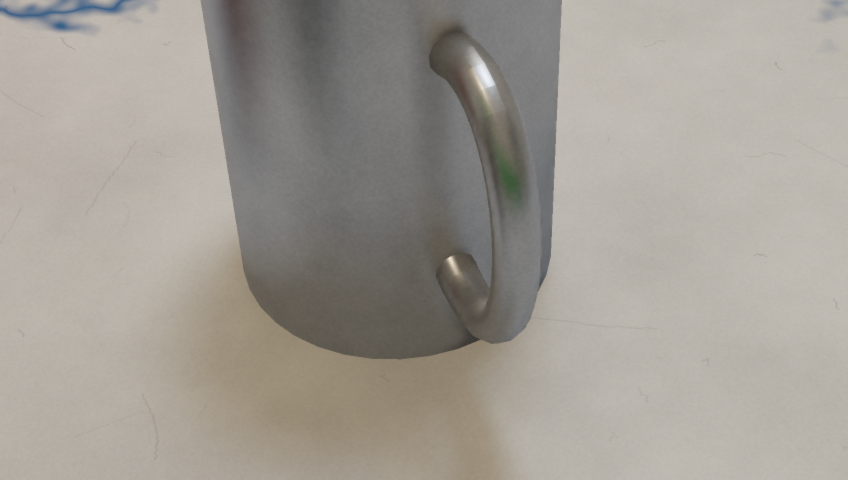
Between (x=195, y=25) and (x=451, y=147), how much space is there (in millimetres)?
173

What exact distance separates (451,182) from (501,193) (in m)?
0.04

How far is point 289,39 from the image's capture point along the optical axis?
28.9cm

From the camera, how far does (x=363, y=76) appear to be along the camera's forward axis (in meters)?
0.29

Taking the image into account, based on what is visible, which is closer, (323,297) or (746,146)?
(323,297)

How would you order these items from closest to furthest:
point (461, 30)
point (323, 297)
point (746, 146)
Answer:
point (461, 30), point (323, 297), point (746, 146)

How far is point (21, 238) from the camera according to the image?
384mm

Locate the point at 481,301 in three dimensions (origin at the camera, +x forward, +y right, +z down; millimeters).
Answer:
(316, 13, 13)

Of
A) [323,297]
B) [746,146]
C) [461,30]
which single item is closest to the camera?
[461,30]

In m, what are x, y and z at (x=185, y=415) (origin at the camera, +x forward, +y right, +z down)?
(0.338, -0.056, 0.041)

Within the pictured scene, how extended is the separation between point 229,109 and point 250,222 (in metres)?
0.03

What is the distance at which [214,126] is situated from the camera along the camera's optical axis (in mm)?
417

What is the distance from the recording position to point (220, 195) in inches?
15.53

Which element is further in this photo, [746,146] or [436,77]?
[746,146]

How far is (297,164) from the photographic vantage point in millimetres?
312

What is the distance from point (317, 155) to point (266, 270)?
4.9 cm

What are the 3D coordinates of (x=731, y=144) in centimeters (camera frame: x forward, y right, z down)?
(40.4, 8.6, -2.7)

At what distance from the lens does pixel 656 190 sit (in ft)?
1.28

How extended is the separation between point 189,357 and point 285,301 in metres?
0.03

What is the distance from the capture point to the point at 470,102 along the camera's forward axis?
10.82 inches

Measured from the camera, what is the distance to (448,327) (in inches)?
13.55

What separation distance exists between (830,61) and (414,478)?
0.20 m
